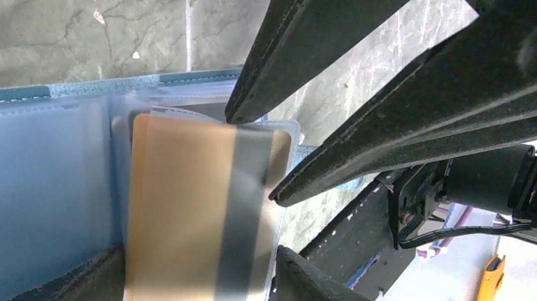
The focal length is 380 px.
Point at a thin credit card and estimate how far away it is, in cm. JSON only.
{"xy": [208, 166], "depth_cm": 13.1}
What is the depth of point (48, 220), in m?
0.13
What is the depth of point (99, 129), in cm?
13.5
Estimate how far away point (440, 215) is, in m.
0.39
